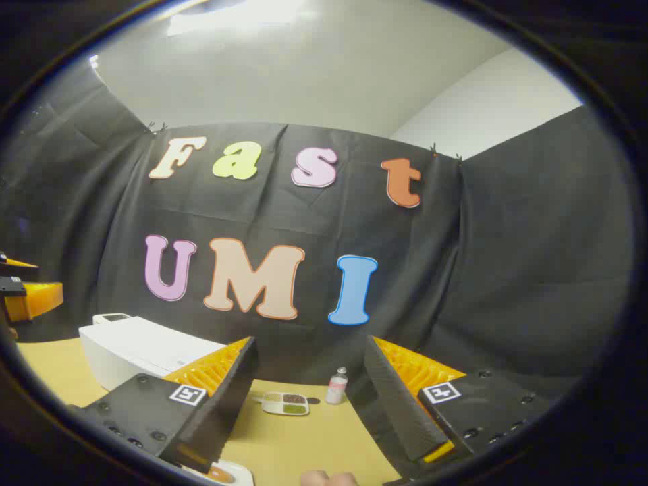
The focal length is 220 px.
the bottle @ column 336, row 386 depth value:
0.602 metres
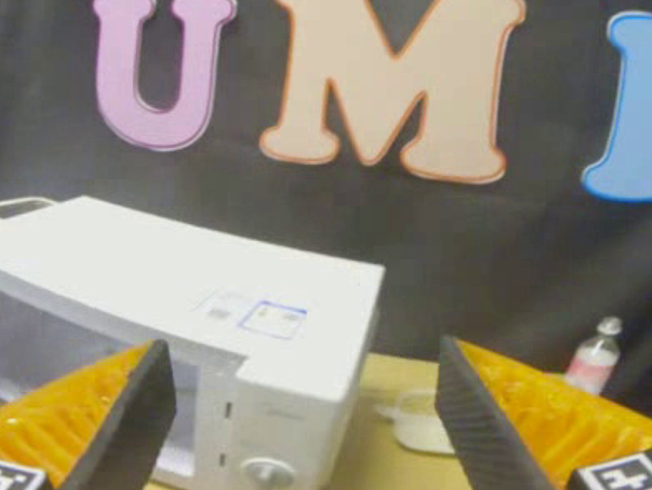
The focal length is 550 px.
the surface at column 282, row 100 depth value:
0.783 metres
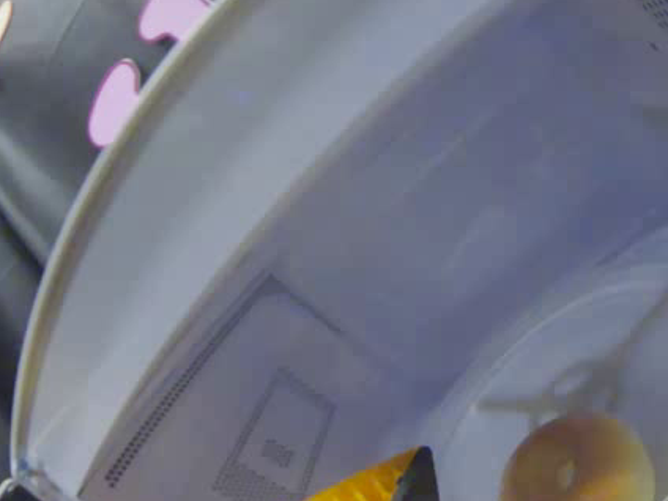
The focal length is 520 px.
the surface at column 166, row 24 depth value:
0.556 metres
